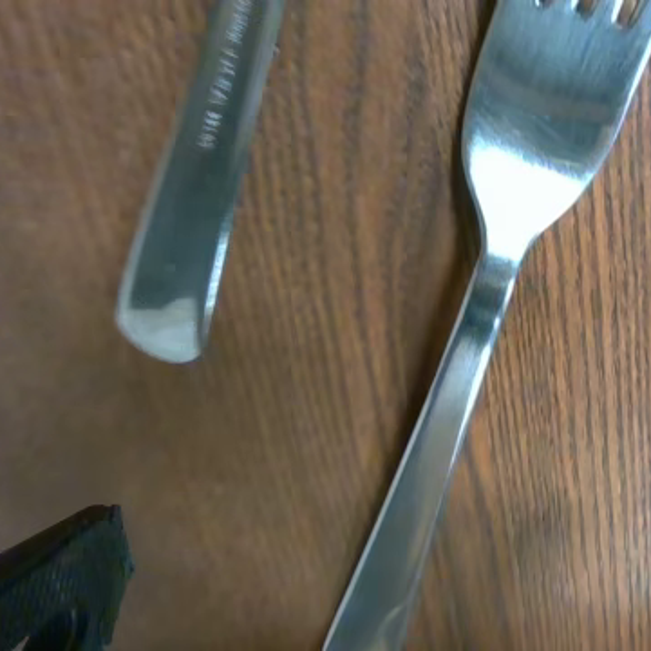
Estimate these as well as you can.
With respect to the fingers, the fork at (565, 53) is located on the right.
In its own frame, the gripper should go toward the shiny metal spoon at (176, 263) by 4.4 centimeters left and 3.5 centimeters up.
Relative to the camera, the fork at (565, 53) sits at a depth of 9.6 centimeters.
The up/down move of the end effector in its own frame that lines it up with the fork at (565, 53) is 7.2 centimeters up.
